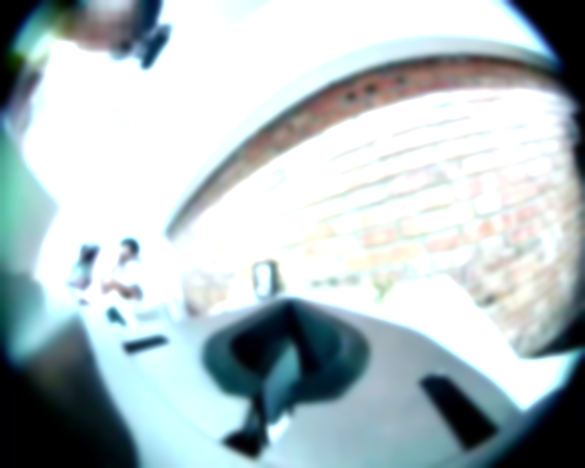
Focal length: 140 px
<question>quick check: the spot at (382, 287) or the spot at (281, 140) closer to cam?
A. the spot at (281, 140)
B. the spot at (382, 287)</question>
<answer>B</answer>
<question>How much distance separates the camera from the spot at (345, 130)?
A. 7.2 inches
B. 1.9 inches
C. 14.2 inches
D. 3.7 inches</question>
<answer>C</answer>
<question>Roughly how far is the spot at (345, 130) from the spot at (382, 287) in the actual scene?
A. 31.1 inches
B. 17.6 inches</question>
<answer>B</answer>
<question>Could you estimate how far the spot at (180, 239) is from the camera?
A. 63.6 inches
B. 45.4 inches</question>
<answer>B</answer>
